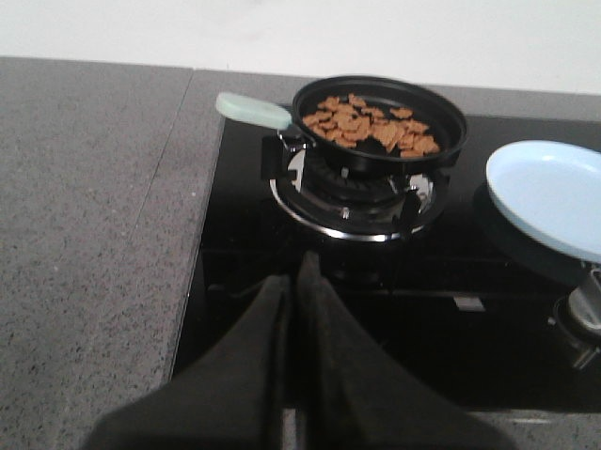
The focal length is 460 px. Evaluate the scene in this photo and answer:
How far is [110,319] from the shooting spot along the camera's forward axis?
0.35 metres

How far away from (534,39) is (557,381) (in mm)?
524

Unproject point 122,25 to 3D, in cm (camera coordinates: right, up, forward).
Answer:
(-24.6, 27.6, 63.1)

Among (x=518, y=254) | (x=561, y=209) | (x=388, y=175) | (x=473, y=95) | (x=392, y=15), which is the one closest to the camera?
(x=388, y=175)

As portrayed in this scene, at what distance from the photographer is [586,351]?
35.6 cm

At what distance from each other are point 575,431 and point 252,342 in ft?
1.04

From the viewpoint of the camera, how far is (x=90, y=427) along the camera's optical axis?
11.38 inches

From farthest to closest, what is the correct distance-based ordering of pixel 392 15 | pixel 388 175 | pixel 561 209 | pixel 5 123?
1. pixel 392 15
2. pixel 5 123
3. pixel 561 209
4. pixel 388 175

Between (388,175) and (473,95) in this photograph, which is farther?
(473,95)

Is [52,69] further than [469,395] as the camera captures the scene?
Yes

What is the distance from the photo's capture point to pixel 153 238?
0.41 metres

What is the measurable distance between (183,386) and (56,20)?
0.71 meters

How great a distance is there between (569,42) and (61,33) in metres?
0.72

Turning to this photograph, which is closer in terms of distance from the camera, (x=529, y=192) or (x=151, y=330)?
(x=151, y=330)

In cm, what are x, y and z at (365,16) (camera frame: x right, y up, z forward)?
(9.0, 29.0, 63.2)

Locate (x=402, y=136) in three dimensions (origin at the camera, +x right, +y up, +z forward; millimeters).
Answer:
(95, 83, 428)

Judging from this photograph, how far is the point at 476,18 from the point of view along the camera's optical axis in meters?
0.64

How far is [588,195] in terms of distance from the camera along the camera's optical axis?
495mm

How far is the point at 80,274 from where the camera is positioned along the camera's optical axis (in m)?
0.38

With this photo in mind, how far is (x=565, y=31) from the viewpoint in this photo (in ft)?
2.14

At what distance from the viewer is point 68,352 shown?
0.33 metres

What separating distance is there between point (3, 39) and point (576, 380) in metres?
0.78

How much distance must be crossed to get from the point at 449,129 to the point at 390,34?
0.27 metres
